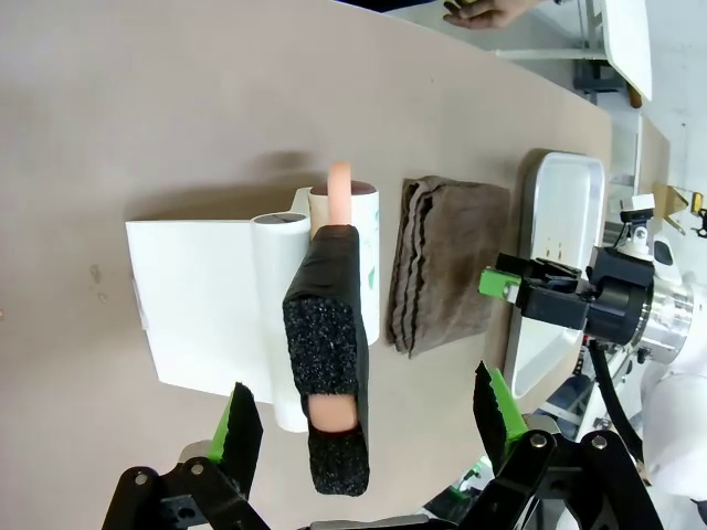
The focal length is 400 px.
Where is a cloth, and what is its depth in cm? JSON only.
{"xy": [453, 221], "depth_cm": 36.7}
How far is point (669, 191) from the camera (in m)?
1.78
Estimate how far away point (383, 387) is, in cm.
37.8
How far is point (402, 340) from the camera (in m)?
0.37
